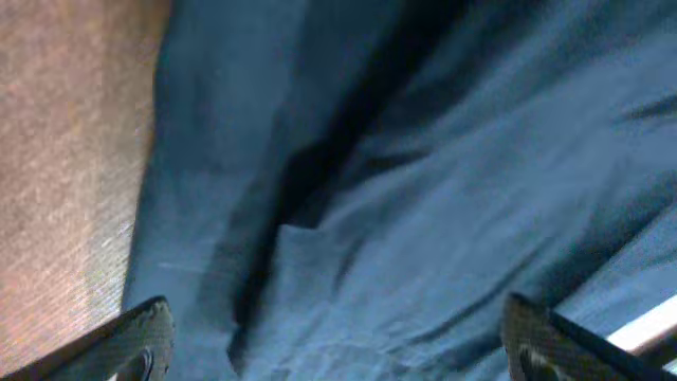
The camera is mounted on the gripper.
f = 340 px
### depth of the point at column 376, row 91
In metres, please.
About 0.135 metres

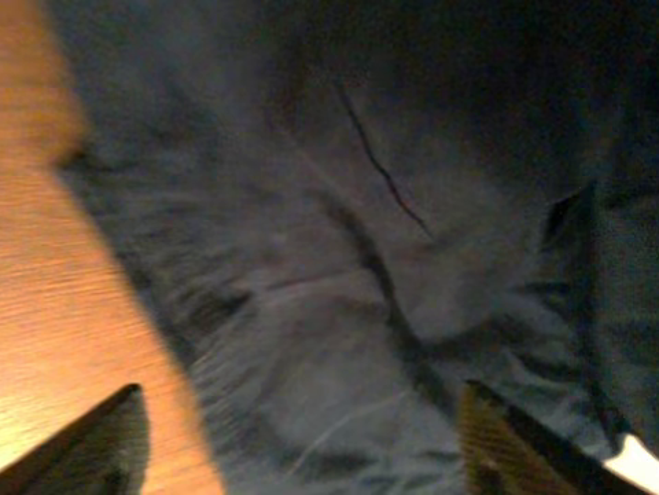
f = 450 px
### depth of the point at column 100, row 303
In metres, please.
About 0.167 metres

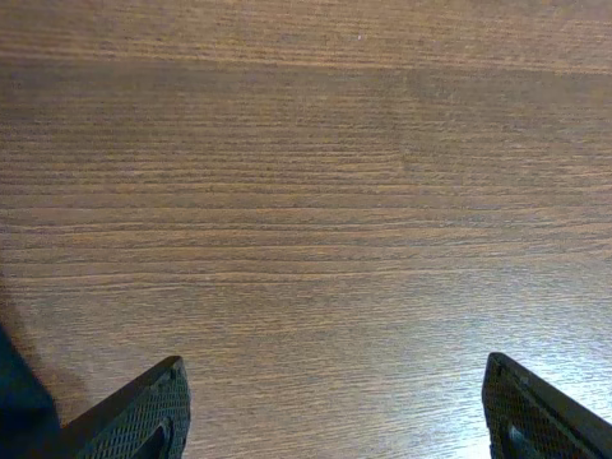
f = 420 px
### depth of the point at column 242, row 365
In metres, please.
About 0.200 metres

